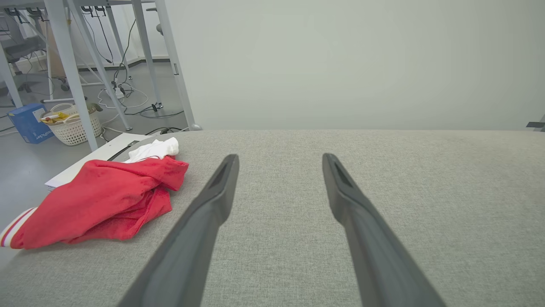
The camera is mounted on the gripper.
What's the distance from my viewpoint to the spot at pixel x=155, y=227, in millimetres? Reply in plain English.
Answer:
The spot at pixel x=155, y=227 is at a depth of 258 mm.
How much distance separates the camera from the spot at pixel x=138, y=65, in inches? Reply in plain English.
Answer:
In this image, the depth of the spot at pixel x=138, y=65 is roughly 108.1 in.
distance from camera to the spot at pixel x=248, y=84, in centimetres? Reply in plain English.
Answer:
In this image, the depth of the spot at pixel x=248, y=84 is roughly 65.1 cm.
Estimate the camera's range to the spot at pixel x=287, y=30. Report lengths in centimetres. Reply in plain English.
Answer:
From the viewpoint of this photo, the spot at pixel x=287, y=30 is 55.6 cm away.
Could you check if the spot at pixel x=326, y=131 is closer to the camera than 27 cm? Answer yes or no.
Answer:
No
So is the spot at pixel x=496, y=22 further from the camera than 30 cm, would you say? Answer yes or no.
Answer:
Yes
